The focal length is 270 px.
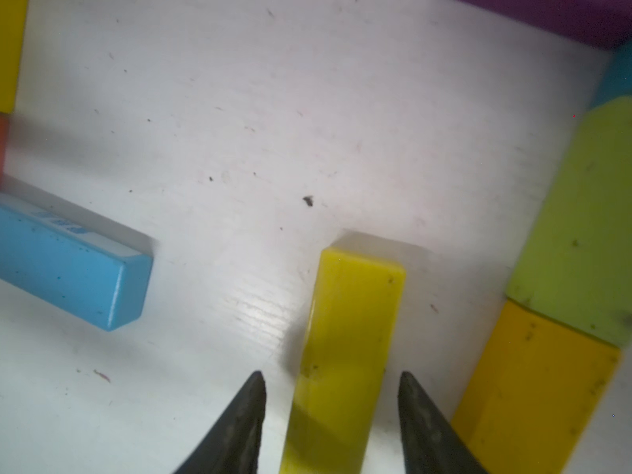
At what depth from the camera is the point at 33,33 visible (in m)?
0.12

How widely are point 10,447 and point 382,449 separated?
18.9 centimetres

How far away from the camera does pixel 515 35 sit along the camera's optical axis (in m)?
0.09

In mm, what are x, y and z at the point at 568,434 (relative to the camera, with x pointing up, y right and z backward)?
(-57, 78, -79)

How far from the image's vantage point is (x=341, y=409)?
0.313 ft

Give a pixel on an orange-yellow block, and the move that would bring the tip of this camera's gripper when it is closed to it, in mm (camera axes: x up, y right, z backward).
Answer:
(531, 390), offset (5, 63, 15)

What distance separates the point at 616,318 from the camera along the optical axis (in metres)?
0.07

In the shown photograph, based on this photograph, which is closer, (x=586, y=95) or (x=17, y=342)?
(x=586, y=95)

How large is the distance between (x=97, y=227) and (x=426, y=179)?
5.49 inches

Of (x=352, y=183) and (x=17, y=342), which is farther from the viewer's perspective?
(x=17, y=342)

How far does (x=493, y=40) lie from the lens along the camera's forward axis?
0.09 m

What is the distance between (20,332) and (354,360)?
164 millimetres

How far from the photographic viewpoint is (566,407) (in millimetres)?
79

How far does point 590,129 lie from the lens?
0.08 meters

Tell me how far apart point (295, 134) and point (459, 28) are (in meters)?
0.07

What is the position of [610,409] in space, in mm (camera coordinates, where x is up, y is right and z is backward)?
(-56, 103, -89)

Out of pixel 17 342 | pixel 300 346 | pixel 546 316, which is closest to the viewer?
pixel 546 316

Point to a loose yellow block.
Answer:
(351, 328)

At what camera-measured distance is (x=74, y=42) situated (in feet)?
0.38
